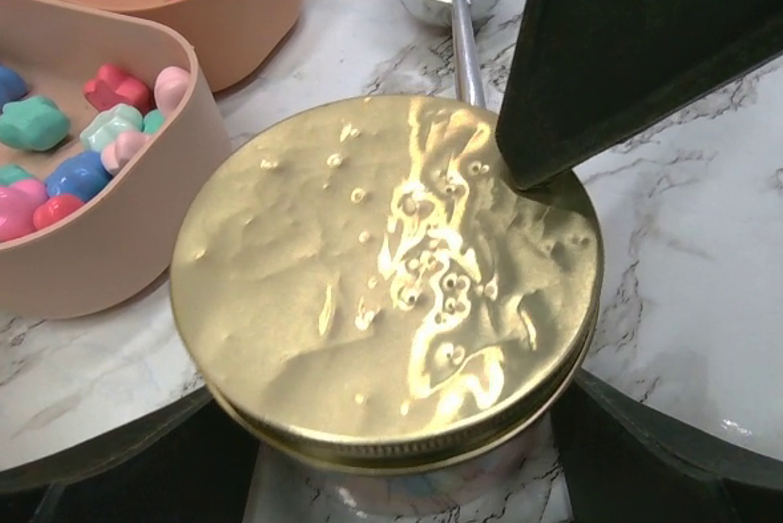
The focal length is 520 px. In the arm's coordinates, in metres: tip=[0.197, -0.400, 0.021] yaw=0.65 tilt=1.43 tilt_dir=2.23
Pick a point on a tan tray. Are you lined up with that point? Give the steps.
Tan tray: pixel (77, 268)
Spot straight below the gripper: (406, 374)
Gap right in the image ≈ -0.091 m
Gap up in the image ≈ 0.023 m
Image right, in the arm's axes = (cos(yaw), sin(yaw)) = (cos(0.65), sin(0.65)) = (0.796, 0.605)
Image up, in the arm's axes = (-sin(yaw), cos(yaw)) = (-0.605, 0.796)
Move = gap right · image right + gap up · image up = -0.091 · (0.796, 0.605) + 0.023 · (-0.605, 0.796) = (-0.086, -0.037) m
Goal = tip + move = (0.197, -0.400) + (-0.086, -0.037) = (0.111, -0.437) m
Length of the move = √((-0.086)² + (-0.037)²) = 0.094 m
Lined up (within 0.02 m)? 0.094 ≥ 0.02, so no
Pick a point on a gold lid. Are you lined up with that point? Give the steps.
Gold lid: pixel (379, 305)
Spot straight below the gripper: (406, 374)
Gap right in the image ≈ 0.001 m
Gap up in the image ≈ -0.014 m (as if seen from straight overhead; perspective puts the point's pixel above the landing spot)
Image right, in the arm's axes = (cos(yaw), sin(yaw)) = (cos(0.65), sin(0.65)) = (0.796, 0.605)
Image up, in the arm's axes = (-sin(yaw), cos(yaw)) = (-0.605, 0.796)
Move = gap right · image right + gap up · image up = 0.001 · (0.796, 0.605) + (-0.014) · (-0.605, 0.796) = (0.009, -0.011) m
Goal = tip + move = (0.197, -0.400) + (0.009, -0.011) = (0.206, -0.411) m
Length of the move = √(0.009² + (-0.011)²) = 0.014 m
Lined up (within 0.02 m)? 0.014 < 0.02, so yes
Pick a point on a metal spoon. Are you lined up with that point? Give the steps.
Metal spoon: pixel (459, 5)
Spot straight below the gripper: (406, 374)
Gap right in the image ≈ 0.020 m
Gap up in the image ≈ 0.145 m
Image right, in the arm's axes = (cos(yaw), sin(yaw)) = (cos(0.65), sin(0.65)) = (0.796, 0.605)
Image up, in the arm's axes = (-sin(yaw), cos(yaw)) = (-0.605, 0.796)
Move = gap right · image right + gap up · image up = 0.020 · (0.796, 0.605) + 0.145 · (-0.605, 0.796) = (-0.072, 0.128) m
Goal = tip + move = (0.197, -0.400) + (-0.072, 0.128) = (0.125, -0.272) m
Length of the move = √((-0.072)² + 0.128²) = 0.147 m
Lined up (within 0.02 m)? 0.147 ≥ 0.02, so no
